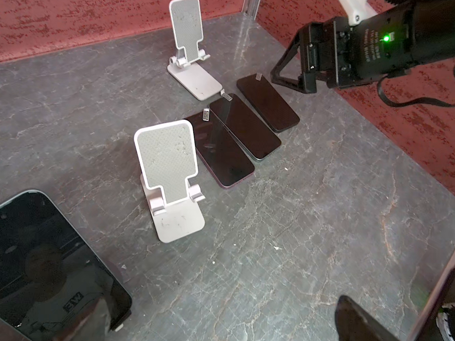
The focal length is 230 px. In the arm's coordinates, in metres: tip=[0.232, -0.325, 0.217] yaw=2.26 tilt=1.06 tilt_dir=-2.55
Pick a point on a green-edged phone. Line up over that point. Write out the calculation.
Green-edged phone: pixel (22, 263)
Going straight down, the gripper lands at: (189, 328)
Error right in the picture ~ -0.136 m
Error up in the picture ~ 0.035 m
Picture right, in the arm's axes = (cos(yaw), sin(yaw)) = (cos(2.26), sin(2.26)) = (-0.636, 0.772)
Picture up, in the arm's axes = (-sin(yaw), cos(yaw)) = (-0.772, -0.636)
Move = error right * picture right + error up * picture up = -0.136 * (-0.636, 0.772) + 0.035 * (-0.772, -0.636) = (0.059, -0.127) m
New position = tip + move = (0.232, -0.325) + (0.059, -0.127) = (0.291, -0.452) m
Length of the move = sqrt(0.059**2 + (-0.127)**2) = 0.140 m
Lined up to begin with (within 0.02 m)? 0.140 >= 0.02, so no
